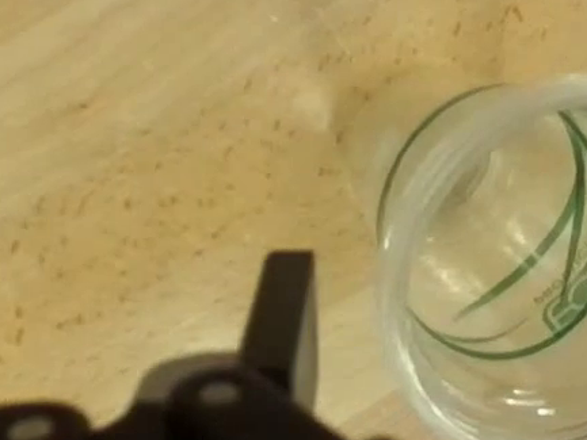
| the spot at (388, 4) depth (from camera) | 31 centimetres. |
| est. distance the spot at (113, 163) to the spot at (388, 61) | 9 centimetres. |
| the spot at (388, 61) camera depth | 32 centimetres. |
| range to the spot at (77, 41) | 29 centimetres. |
